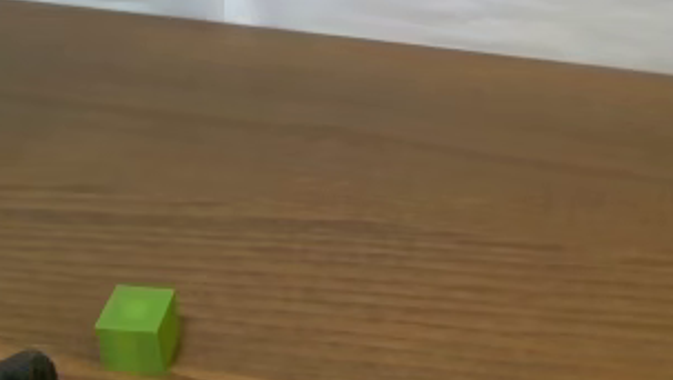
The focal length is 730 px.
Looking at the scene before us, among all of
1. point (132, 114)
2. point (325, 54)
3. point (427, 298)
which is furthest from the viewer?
point (325, 54)

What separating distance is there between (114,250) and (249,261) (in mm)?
71

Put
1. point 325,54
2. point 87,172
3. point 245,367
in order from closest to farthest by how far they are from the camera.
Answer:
1. point 245,367
2. point 87,172
3. point 325,54

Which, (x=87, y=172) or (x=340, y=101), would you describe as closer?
(x=87, y=172)

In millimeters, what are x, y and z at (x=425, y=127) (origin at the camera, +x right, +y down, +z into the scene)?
(64, -44, 511)

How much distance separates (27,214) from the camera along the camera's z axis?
1.388 feet

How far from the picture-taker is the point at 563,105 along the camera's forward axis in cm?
54.2

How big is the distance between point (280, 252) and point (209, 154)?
0.109 metres

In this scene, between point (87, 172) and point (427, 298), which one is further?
point (87, 172)

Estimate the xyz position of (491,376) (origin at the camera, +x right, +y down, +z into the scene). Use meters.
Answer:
(0.071, 0.085, 0.326)

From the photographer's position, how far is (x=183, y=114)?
1.701 feet

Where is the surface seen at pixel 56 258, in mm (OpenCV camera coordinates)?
(-142, 35, 391)

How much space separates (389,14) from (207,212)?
28.0 centimetres

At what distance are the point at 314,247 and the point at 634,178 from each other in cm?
22.0

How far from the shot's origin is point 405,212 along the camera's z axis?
42.8 centimetres

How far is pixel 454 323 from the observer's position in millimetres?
352

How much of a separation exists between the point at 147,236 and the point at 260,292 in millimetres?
77

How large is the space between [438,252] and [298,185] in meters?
0.101

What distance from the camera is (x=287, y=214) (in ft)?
1.393

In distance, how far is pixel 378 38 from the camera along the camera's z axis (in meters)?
0.635

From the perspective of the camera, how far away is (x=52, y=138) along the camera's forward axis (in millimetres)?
487

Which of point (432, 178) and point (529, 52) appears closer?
point (432, 178)

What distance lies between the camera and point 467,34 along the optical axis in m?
0.615
